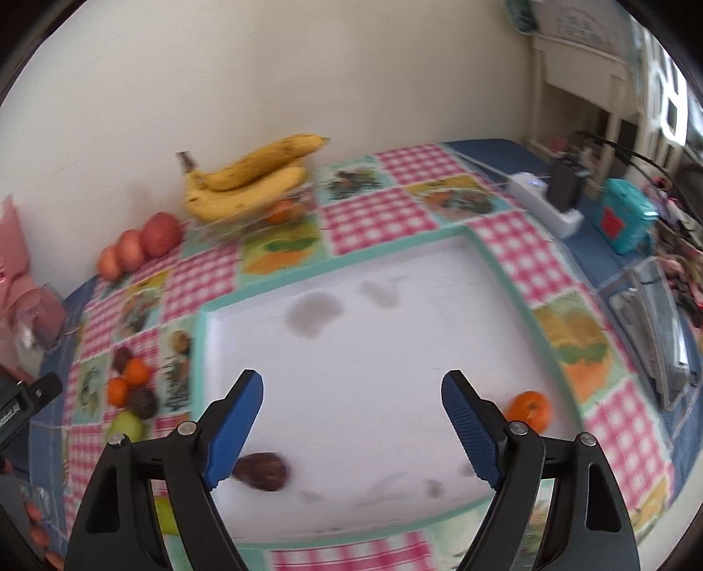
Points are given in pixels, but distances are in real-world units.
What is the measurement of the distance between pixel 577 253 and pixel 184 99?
611 mm

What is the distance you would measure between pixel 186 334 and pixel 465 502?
322 millimetres

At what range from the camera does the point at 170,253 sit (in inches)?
15.38

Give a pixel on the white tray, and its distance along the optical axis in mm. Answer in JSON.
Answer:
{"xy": [492, 259], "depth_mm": 227}

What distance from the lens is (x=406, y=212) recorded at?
31.6 centimetres

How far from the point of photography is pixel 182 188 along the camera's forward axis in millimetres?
396

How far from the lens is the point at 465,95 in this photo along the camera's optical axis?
0.37 m

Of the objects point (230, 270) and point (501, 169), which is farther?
point (501, 169)

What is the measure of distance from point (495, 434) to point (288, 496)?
0.568ft

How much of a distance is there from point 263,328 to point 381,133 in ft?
1.29

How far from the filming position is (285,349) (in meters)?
0.24

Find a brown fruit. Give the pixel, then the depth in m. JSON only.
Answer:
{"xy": [262, 471], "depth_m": 0.152}

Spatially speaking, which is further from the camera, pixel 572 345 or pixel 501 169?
pixel 501 169

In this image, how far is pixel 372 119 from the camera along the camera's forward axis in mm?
394

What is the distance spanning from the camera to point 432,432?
0.581 feet

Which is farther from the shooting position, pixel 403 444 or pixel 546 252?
pixel 546 252

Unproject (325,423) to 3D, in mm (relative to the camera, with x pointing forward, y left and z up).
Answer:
(195, 19, -95)

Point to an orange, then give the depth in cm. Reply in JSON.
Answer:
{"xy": [530, 410], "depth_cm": 14.7}

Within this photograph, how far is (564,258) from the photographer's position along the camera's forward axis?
24.0 cm

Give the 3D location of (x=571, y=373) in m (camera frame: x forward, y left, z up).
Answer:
(0.175, -0.198, -0.064)
